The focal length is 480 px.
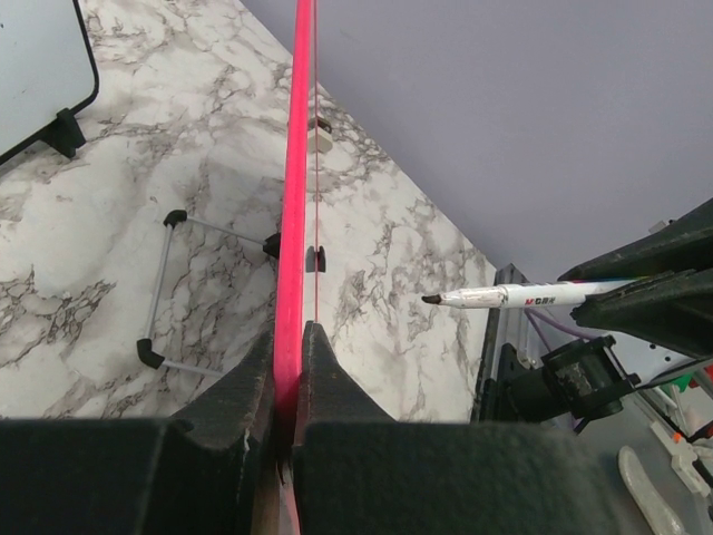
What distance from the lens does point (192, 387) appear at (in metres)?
0.36

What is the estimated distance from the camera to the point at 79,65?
1.257 feet

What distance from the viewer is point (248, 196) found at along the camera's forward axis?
1.719ft

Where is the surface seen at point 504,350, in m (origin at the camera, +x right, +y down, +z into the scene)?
(0.209, 0.119, 0.705)

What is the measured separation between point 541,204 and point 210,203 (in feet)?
1.87

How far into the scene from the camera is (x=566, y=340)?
0.89 m

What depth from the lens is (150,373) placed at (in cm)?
34.2

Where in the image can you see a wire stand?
[175, 290]

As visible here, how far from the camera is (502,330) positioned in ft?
2.43

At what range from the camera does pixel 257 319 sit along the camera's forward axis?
439mm

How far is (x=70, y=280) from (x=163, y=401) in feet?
0.37

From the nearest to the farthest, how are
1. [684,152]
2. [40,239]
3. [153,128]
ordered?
[40,239], [153,128], [684,152]

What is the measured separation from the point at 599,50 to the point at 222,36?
526 millimetres

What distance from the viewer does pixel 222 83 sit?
60.7cm

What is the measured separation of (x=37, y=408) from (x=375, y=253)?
1.413ft

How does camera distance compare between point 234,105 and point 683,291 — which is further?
point 234,105

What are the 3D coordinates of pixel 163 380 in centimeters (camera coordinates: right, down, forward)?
(-14.4, 8.4, 34.6)

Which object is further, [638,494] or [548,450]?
[638,494]
